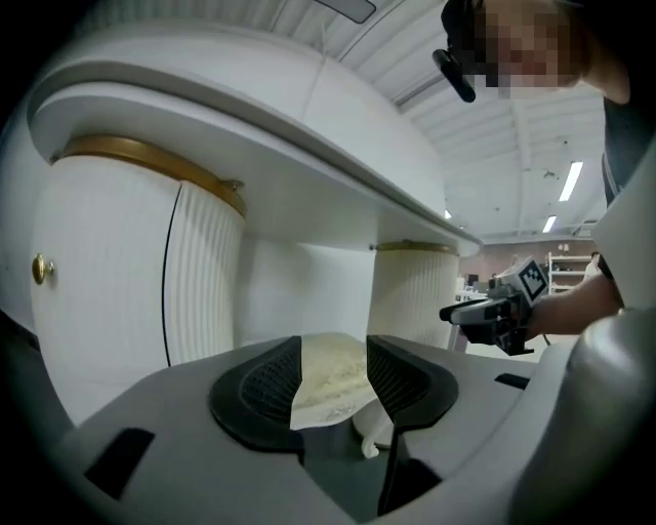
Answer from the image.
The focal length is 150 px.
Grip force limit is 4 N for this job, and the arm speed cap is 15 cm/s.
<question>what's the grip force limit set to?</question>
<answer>4 N</answer>
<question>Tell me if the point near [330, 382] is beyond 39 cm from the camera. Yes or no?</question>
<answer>no</answer>
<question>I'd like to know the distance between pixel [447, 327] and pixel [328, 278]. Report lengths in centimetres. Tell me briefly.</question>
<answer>About 52.5 cm apart.</answer>
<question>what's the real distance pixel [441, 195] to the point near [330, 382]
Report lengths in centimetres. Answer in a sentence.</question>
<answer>I get 224.8 cm.</answer>
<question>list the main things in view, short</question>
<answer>white cabinet with gold trim, black gripper fingers, crumpled pale item, person, handheld device with a marker, ceiling lights, shelves</answer>
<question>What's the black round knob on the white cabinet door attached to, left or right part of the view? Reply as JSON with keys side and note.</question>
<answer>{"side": "left", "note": "the knob is gold/brass coloured, not black"}</answer>
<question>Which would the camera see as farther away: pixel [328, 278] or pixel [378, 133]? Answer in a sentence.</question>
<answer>Pixel [378, 133] is more distant.</answer>
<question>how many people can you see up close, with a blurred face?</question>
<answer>one</answer>
